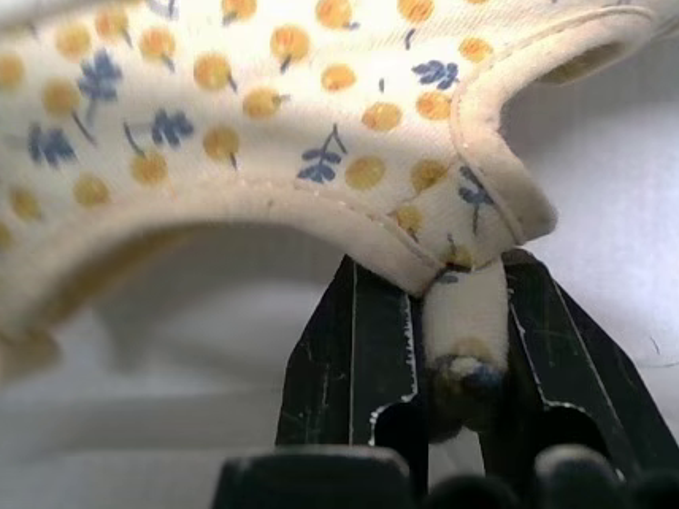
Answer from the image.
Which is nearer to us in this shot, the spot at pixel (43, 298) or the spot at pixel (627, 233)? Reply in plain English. When the spot at pixel (43, 298) and the spot at pixel (627, 233) are compared by distance to the camera, the closer is the spot at pixel (43, 298).
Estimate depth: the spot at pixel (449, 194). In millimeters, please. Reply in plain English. The spot at pixel (449, 194) appears at a camera distance of 71 millimetres.
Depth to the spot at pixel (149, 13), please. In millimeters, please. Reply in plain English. From where the picture was taken, the spot at pixel (149, 13) is about 71 millimetres away.
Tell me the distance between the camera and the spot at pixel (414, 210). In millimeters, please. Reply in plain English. The distance between the lens and the spot at pixel (414, 210) is 71 millimetres.
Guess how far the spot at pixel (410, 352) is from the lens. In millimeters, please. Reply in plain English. As far as I can tell, the spot at pixel (410, 352) is 66 millimetres from the camera.
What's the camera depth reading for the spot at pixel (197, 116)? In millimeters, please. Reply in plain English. The camera sees the spot at pixel (197, 116) at a depth of 74 millimetres.
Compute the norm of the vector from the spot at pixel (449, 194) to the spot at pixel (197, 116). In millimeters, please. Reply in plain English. The direct distance between the spot at pixel (449, 194) and the spot at pixel (197, 116) works out to 31 millimetres.
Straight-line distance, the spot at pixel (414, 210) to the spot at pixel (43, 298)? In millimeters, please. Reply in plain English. In the real scene, the spot at pixel (414, 210) and the spot at pixel (43, 298) are separated by 53 millimetres, point to point.
